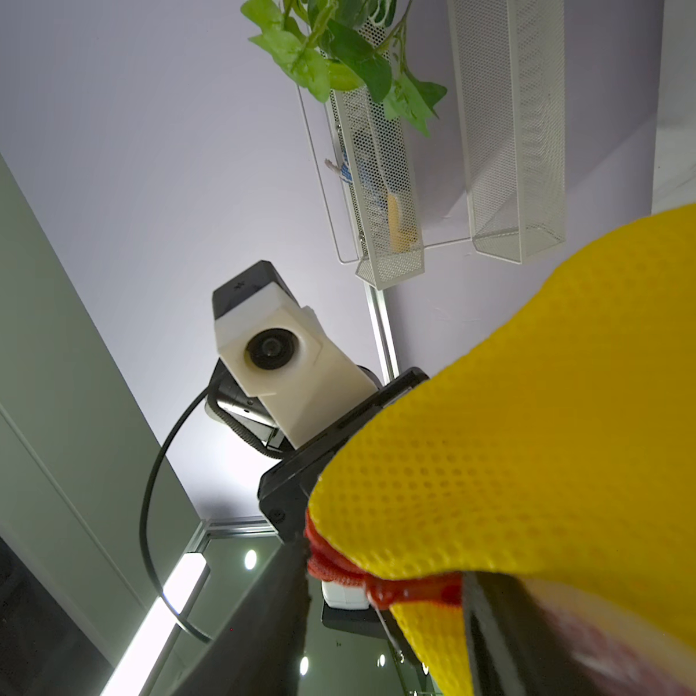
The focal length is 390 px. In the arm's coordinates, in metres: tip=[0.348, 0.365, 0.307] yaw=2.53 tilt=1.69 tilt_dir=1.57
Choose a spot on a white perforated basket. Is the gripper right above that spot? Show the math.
White perforated basket: at (517, 146)
Spot straight below the gripper: right of the image
Error right in the image ≈ 0.177 m, ignoring height (the point only appears left of the landing spot because of the viewpoint)
Error up in the image ≈ -0.348 m
Image right, in the arm's axes = (cos(yaw), sin(yaw)) = (cos(2.53), sin(2.53)) = (-0.819, 0.574)
Image up, in the arm's axes = (-sin(yaw), cos(yaw)) = (-0.574, -0.819)
Move = error right · image right + error up · image up = 0.177 · (-0.819, 0.574) + (-0.348) · (-0.574, -0.819) = (0.055, 0.387) m
Target = tip + move = (0.348, 0.365) + (0.055, 0.387) = (0.403, 0.752) m
Length of the move = √(0.055² + 0.387²) = 0.391 m
Lined up (within 0.02 m)? 0.391 ≥ 0.02, so no
